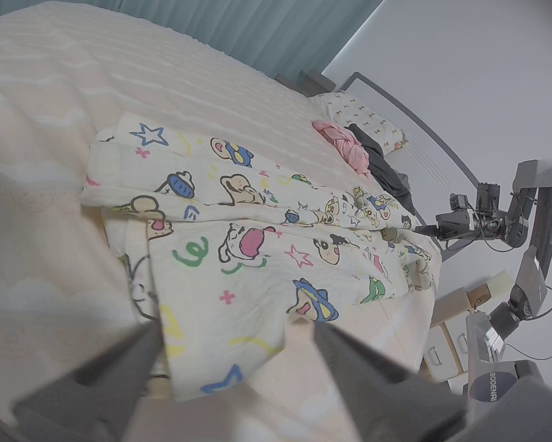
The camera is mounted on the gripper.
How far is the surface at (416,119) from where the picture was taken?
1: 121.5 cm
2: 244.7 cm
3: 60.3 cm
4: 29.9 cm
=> 1: 121.5 cm
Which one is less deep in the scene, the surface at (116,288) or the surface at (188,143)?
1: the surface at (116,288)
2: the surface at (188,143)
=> 1: the surface at (116,288)
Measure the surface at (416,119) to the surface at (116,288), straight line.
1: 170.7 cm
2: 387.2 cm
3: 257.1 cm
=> 1: 170.7 cm
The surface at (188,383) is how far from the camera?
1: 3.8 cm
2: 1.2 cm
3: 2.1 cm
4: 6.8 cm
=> 4: 6.8 cm
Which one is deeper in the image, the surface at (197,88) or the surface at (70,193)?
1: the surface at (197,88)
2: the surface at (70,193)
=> 1: the surface at (197,88)
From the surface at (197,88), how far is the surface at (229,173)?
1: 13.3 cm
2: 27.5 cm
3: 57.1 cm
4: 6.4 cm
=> 2: 27.5 cm
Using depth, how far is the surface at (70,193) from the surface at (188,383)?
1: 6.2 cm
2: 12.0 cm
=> 2: 12.0 cm
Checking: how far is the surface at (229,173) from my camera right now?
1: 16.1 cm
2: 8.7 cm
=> 1: 16.1 cm
